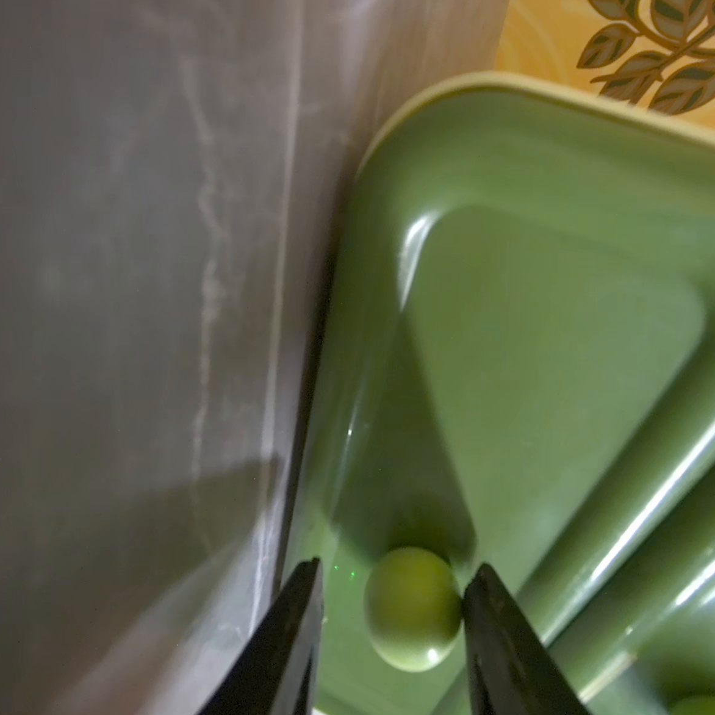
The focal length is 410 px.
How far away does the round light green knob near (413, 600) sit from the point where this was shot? about 8.5 cm
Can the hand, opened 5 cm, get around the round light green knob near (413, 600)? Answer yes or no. yes
